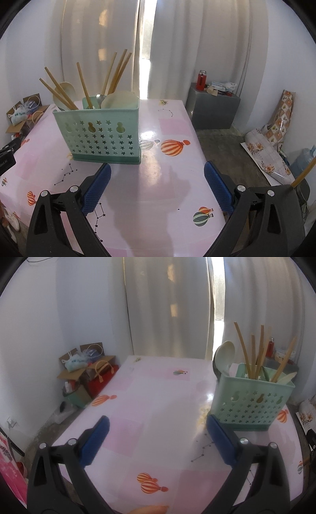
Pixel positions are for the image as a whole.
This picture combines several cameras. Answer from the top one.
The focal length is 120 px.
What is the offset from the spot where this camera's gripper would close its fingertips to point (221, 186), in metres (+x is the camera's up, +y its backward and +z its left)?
(-0.004, 0.057, -0.046)

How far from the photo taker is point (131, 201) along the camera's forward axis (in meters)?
0.197

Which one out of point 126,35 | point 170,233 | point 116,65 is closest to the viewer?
point 170,233

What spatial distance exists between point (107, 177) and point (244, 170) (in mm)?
1075

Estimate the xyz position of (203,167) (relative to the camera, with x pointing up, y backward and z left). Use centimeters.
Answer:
(-9.1, -26.9, -11.3)

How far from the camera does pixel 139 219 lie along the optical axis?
0.168m

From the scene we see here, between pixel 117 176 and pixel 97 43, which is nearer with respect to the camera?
pixel 117 176

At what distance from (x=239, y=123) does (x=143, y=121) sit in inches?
50.29

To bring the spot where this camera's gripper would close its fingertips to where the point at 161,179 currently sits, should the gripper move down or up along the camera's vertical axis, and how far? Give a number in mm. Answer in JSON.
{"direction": "down", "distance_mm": 67}

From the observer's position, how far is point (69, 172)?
8.78 inches

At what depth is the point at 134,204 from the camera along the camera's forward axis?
0.632ft

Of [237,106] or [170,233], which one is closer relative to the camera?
[170,233]

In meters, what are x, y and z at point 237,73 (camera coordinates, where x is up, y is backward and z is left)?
(0.658, -1.063, -0.939)

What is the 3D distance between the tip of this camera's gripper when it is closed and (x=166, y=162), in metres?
0.157

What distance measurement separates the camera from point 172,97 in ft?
3.957

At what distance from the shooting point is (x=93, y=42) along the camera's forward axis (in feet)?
2.660

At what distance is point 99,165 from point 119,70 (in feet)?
0.695

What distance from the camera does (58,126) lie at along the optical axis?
0.629ft

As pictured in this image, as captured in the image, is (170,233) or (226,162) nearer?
(170,233)

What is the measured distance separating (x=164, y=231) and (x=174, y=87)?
45.99 inches

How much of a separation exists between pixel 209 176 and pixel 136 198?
163 mm

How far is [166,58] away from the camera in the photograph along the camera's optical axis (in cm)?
96.9

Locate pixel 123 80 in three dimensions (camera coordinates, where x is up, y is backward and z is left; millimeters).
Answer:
(465, -1041, 313)

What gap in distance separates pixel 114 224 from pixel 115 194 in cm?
6.4

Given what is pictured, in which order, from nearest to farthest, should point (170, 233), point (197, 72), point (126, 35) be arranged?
point (170, 233), point (126, 35), point (197, 72)

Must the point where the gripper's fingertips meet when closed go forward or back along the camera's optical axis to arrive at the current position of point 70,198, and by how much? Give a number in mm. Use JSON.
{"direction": "back", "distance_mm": 77}

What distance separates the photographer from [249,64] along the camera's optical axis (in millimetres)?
890
